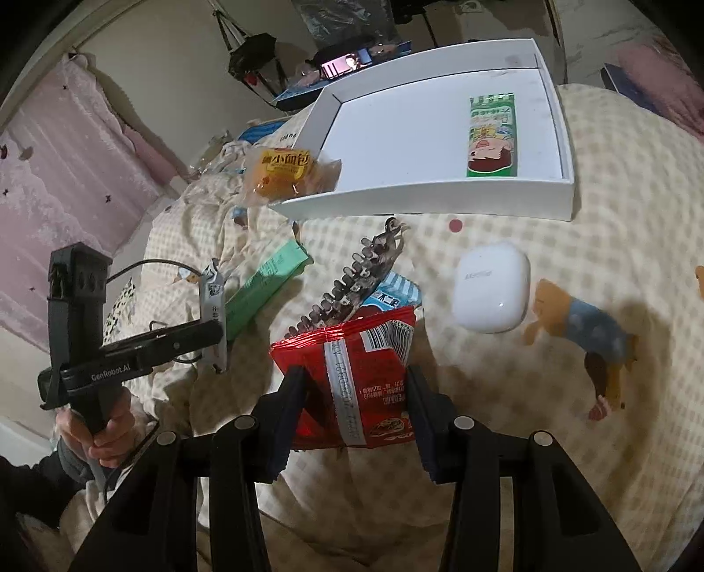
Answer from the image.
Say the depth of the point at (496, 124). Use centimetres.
That's 15.6 cm.
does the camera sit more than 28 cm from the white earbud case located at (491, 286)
no
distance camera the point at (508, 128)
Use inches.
Roughly 5.9 in from the viewpoint.
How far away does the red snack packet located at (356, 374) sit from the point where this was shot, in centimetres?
Around 10.8 cm.
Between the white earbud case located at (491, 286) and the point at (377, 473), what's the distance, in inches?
I get 4.8 in.
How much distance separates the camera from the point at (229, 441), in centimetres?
Roughly 6.2 cm from the viewpoint.
